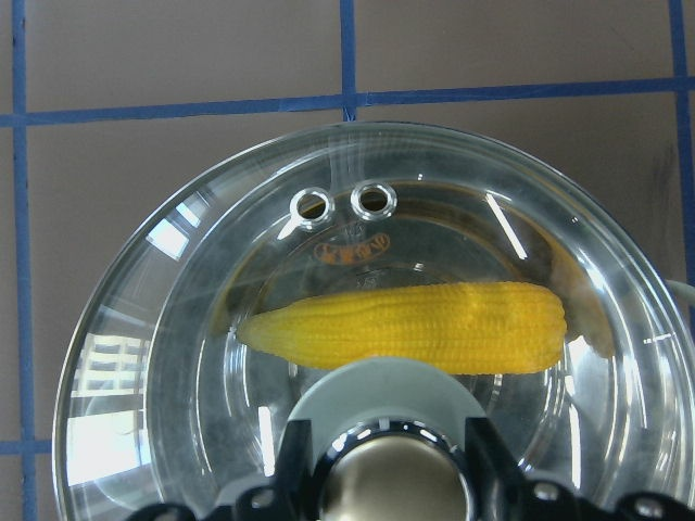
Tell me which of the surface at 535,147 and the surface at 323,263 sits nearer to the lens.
surface at 323,263
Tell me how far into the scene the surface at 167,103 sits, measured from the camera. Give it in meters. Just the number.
0.365
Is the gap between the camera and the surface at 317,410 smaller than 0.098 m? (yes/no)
no
